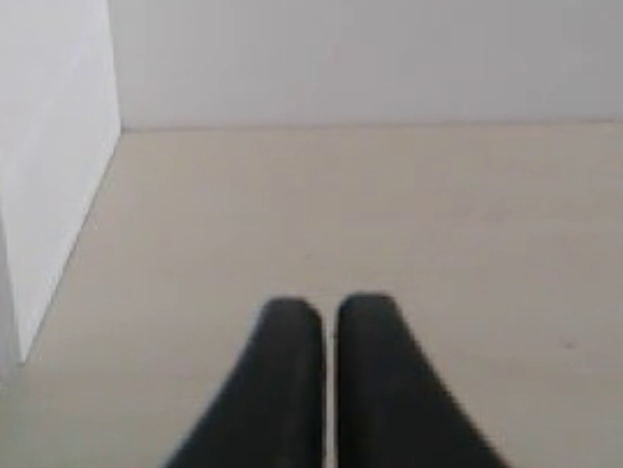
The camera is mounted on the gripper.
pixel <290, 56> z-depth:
66.7 cm
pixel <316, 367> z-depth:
10.1 cm
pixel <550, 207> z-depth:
59.9 cm
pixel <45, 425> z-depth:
46.9 cm
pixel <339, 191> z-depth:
62.3 cm
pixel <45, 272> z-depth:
53.4 cm
